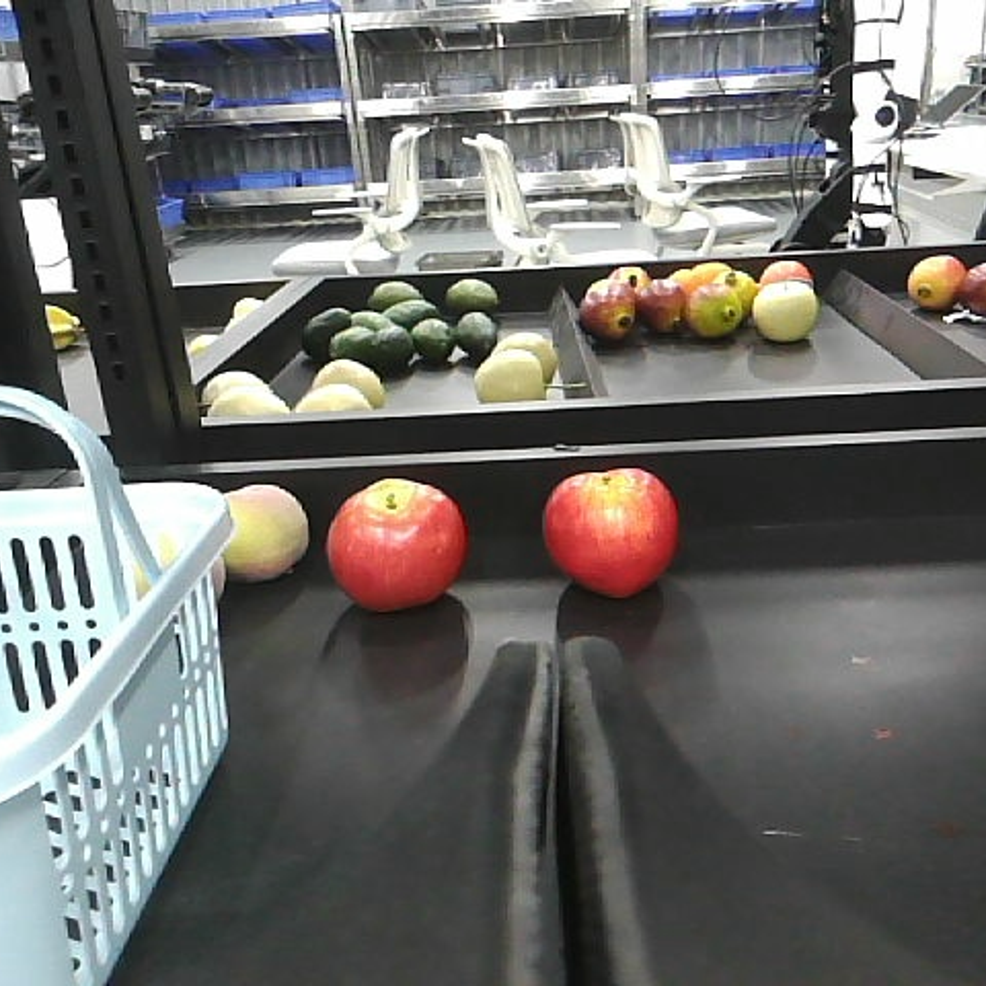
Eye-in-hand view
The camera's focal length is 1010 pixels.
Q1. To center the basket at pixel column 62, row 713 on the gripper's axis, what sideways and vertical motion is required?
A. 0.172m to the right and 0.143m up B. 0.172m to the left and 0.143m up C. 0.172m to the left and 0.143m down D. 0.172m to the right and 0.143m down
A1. C

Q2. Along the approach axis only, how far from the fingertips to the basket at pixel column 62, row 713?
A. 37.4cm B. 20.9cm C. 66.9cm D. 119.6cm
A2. B

